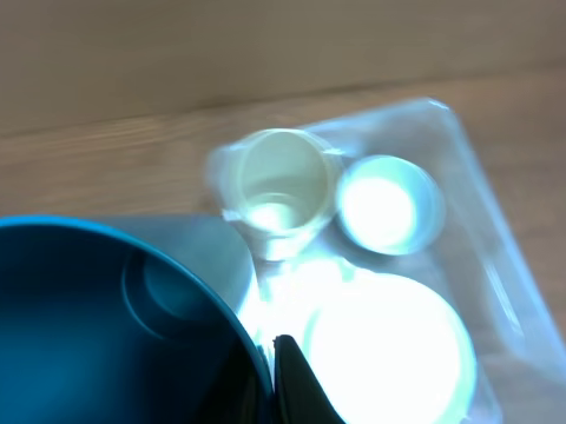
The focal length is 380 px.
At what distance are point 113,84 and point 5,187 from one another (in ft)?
0.704

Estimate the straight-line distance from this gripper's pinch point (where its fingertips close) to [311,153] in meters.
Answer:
0.255

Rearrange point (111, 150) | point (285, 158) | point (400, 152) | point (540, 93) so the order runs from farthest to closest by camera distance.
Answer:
point (540, 93)
point (111, 150)
point (400, 152)
point (285, 158)

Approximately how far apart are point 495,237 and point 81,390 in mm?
403

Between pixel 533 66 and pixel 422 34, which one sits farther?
pixel 533 66

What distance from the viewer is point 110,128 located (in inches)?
21.53

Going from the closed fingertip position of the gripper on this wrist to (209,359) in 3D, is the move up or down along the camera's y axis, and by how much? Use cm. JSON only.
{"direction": "down", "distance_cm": 3.3}

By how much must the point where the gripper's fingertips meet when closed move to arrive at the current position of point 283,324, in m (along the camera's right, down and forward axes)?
(0.005, 0.106, 0.383)

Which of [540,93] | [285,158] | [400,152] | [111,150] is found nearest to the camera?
[285,158]

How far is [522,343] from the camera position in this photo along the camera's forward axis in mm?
411

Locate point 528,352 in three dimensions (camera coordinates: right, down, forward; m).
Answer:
(0.256, 0.147, 0.406)

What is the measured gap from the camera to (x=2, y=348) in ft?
0.378

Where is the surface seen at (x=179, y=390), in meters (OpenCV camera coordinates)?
(-0.042, 0.072, 0.152)

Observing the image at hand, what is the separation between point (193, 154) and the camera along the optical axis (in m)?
0.544

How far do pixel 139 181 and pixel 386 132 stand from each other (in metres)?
0.331

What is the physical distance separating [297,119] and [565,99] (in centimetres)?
43.2

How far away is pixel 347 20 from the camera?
44.6 centimetres

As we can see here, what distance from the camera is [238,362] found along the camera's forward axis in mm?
75

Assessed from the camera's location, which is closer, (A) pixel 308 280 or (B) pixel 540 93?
(A) pixel 308 280

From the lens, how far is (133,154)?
0.538 meters

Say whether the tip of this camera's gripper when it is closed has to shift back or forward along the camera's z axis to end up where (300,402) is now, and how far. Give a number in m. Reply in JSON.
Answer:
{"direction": "back", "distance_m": 0.034}

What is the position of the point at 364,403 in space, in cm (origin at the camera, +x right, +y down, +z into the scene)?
(9.4, 22.0, 44.1)

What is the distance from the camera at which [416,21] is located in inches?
18.48

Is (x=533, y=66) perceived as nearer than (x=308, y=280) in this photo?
No

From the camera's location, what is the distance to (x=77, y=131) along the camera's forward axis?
542 millimetres

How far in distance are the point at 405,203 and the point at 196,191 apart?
0.923ft

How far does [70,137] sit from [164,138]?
0.136 metres
